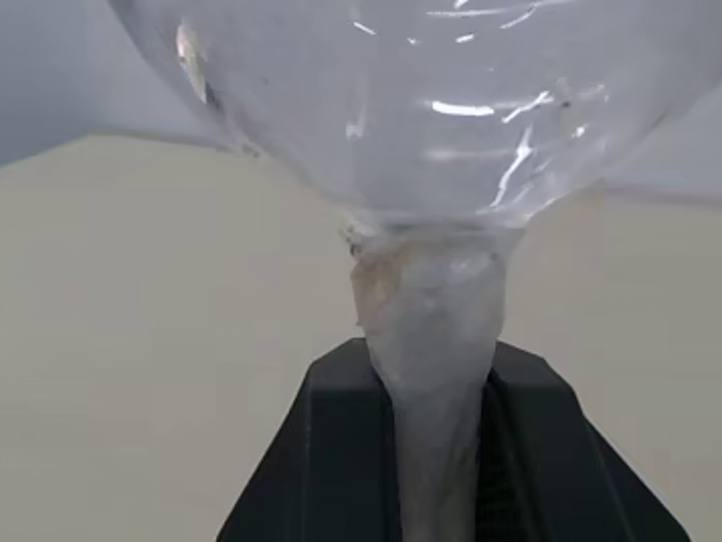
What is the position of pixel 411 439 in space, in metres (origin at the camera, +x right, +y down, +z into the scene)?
(0.005, 0.016, 0.077)

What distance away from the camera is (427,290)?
7.4 centimetres

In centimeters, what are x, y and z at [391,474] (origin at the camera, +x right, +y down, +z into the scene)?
(0.2, 1.7, 6.6)

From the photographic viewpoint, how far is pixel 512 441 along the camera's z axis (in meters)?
0.071

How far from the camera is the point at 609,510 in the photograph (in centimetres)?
6.6

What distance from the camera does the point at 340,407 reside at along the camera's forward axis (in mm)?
72

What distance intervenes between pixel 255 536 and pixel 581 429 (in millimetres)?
30

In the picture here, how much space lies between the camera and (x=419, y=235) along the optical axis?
0.081m

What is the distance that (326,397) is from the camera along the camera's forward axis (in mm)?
73

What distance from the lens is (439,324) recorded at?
7.5 centimetres

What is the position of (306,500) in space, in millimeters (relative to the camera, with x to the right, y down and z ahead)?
(-4, 18, 63)

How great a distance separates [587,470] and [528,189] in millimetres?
34

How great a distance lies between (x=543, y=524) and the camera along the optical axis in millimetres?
64

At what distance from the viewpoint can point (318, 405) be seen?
7.2 cm
